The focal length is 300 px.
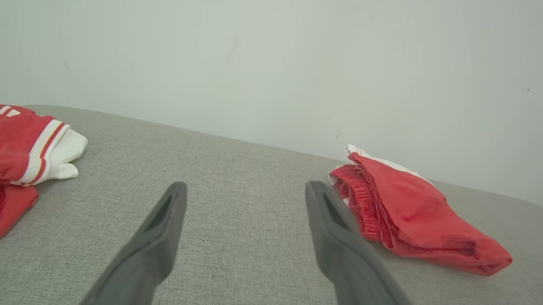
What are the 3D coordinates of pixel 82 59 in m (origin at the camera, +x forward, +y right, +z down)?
(0.583, -0.383, -0.190)

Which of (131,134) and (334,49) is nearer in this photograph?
(131,134)

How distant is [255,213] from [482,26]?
64.8 cm

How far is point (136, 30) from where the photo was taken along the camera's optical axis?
1.900 ft

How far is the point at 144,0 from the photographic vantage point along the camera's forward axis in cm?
56.4

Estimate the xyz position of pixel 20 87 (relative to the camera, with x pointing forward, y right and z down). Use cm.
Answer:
(58.5, -53.0, -14.1)

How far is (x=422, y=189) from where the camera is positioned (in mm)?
372

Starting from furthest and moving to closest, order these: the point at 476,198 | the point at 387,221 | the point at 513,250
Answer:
the point at 476,198 → the point at 513,250 → the point at 387,221

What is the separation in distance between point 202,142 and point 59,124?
0.187 meters

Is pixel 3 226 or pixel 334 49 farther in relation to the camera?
pixel 334 49

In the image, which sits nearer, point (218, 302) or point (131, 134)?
point (218, 302)

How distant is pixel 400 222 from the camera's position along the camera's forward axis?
30.1 cm

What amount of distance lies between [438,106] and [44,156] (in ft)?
2.451

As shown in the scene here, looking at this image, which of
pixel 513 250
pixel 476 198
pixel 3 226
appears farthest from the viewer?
pixel 476 198

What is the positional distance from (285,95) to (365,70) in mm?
173

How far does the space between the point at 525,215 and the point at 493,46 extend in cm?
36.1

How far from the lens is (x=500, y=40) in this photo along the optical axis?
67.0 cm

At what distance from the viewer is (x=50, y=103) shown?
60.3cm

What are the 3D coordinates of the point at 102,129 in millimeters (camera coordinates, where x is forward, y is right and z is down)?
(401, -237, -33)

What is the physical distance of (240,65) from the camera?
0.627m

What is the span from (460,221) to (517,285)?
0.287ft

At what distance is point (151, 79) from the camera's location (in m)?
0.614

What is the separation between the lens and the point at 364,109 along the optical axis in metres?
0.691
